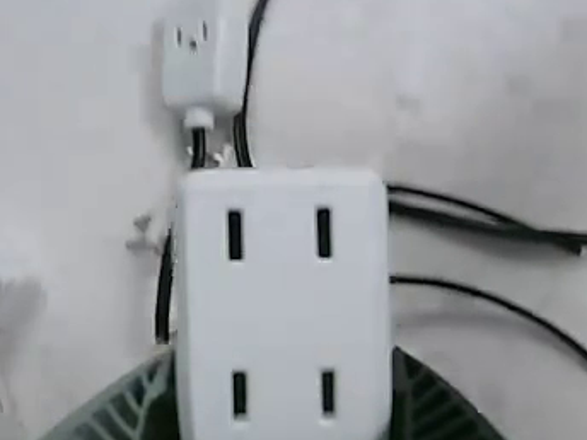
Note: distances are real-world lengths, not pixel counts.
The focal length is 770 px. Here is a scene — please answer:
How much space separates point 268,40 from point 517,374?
0.506ft

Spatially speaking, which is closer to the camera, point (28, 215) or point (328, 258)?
point (328, 258)

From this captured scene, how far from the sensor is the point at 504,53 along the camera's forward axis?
0.289m

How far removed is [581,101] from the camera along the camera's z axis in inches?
11.25

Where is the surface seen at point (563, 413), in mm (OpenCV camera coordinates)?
(96, 69, 285)

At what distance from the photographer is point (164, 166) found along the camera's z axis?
299 mm

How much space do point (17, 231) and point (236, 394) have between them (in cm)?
22.3

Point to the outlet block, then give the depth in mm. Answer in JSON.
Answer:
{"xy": [280, 289], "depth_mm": 110}

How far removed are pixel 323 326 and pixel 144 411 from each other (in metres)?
0.028

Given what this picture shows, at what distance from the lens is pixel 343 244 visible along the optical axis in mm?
110

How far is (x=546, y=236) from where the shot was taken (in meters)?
0.286

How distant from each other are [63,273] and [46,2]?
0.357ft

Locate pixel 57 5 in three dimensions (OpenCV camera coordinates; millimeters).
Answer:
(-94, -85, 305)

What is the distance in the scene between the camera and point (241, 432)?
0.110 m

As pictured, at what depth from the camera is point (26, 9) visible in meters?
0.307

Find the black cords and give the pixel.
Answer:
(521, 229)

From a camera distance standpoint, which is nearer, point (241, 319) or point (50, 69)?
point (241, 319)

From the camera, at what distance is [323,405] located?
11.1 cm

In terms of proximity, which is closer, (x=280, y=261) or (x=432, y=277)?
(x=280, y=261)
